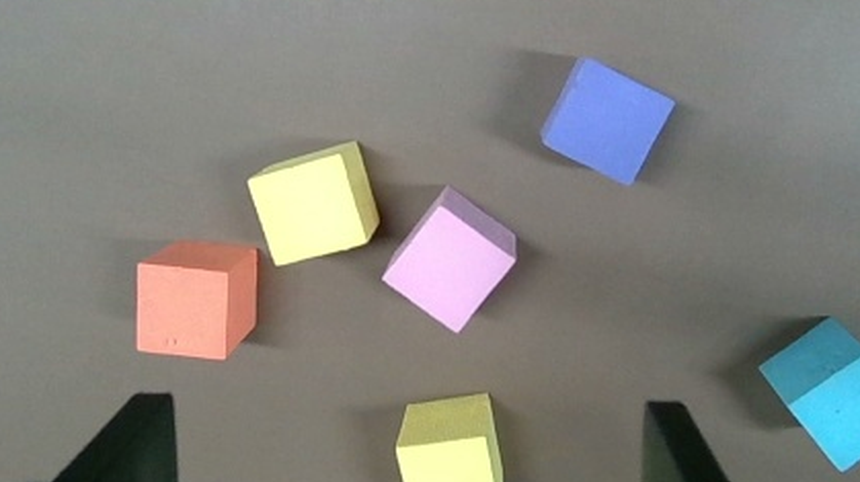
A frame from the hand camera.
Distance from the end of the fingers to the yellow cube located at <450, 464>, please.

15.0 in.

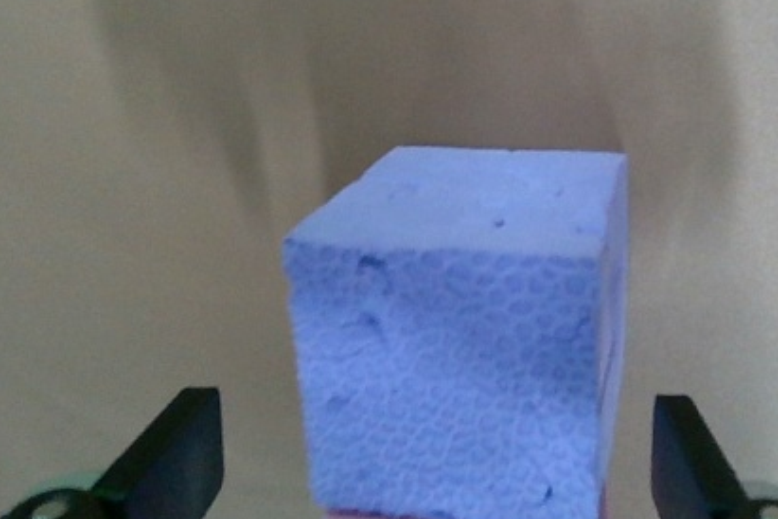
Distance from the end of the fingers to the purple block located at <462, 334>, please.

1.9 in.

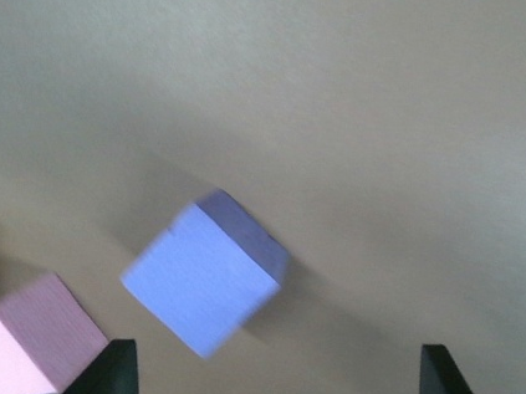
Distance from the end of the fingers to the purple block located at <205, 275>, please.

3.7 in.

